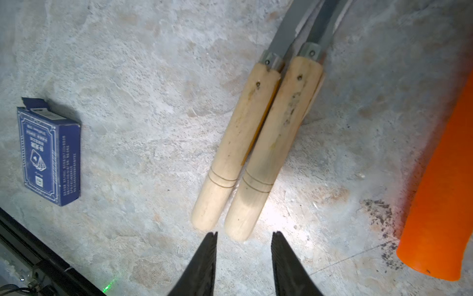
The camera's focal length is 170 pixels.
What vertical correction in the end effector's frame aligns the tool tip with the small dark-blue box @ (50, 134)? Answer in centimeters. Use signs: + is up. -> 2.4
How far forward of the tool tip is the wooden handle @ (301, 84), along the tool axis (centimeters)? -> 4.2
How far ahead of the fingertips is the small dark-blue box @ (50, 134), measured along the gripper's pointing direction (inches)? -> 3.5
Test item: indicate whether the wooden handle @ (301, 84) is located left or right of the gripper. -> right
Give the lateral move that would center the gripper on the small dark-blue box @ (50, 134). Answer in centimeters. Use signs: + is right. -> -19.4
